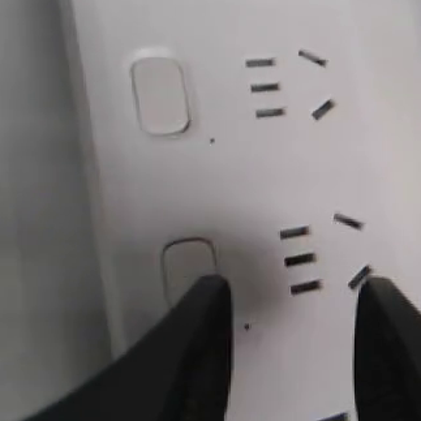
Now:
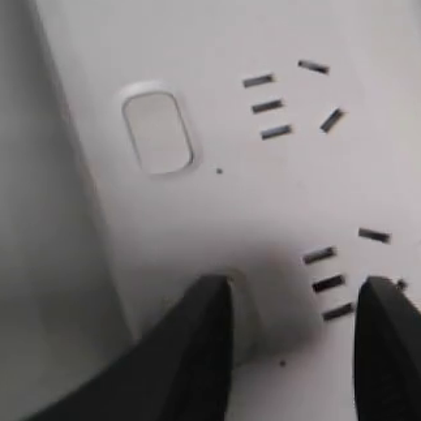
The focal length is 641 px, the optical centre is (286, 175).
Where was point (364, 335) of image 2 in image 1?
on the gripper
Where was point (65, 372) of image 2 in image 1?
out of view
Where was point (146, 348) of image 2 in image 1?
on the gripper
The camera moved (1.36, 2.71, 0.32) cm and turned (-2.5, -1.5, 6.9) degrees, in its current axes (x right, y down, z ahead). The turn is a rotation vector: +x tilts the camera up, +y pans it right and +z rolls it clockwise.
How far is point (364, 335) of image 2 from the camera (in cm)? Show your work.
Match in image 1: it moves with the camera, so can't triangulate
Depth by eye ≈ 10.8 cm
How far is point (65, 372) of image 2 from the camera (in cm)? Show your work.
Match in image 1: out of view, so can't triangulate
Depth by eye ≈ 14.8 cm
